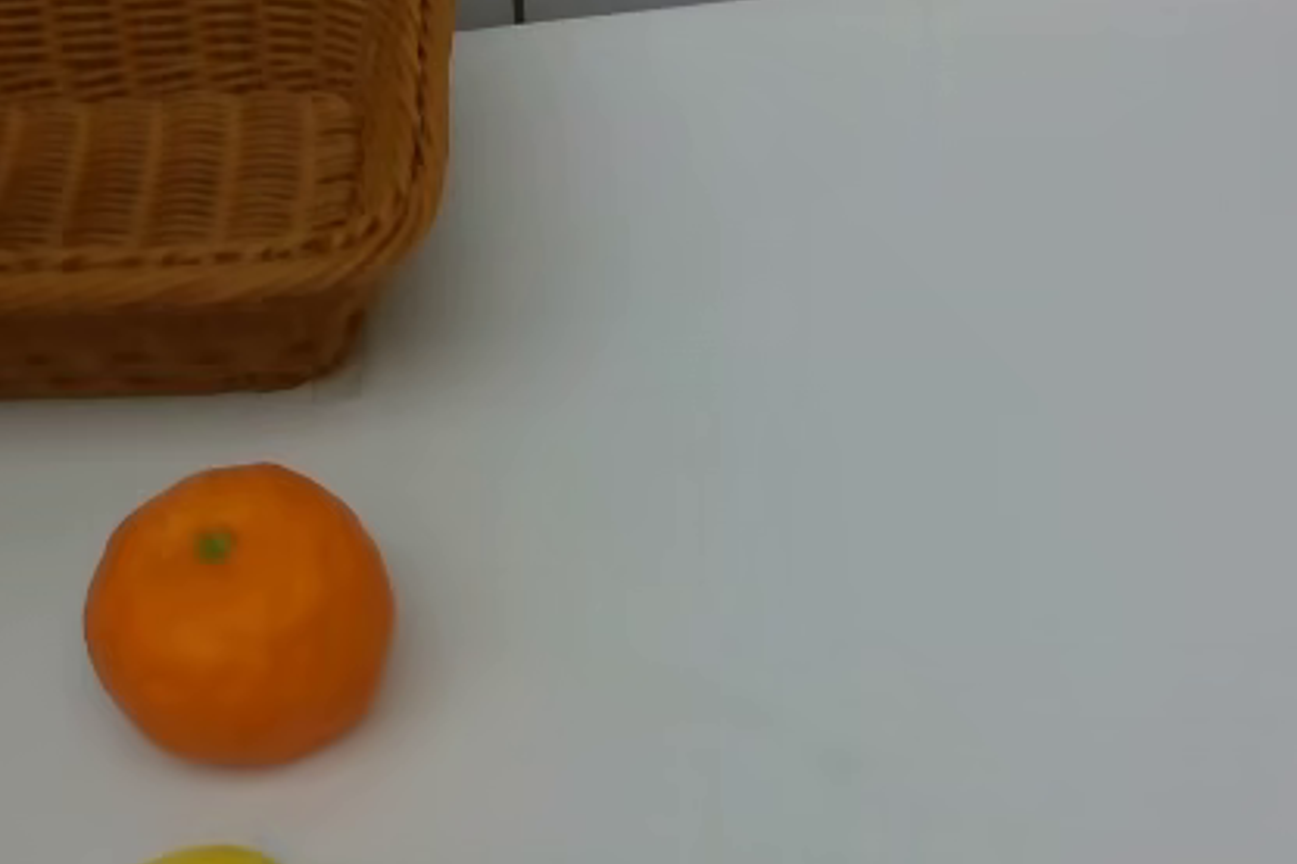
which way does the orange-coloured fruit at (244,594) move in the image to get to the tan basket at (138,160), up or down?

up

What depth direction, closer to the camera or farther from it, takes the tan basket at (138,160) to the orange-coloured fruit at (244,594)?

closer

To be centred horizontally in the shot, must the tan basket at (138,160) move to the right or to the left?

right

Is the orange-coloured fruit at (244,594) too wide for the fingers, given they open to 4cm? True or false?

true

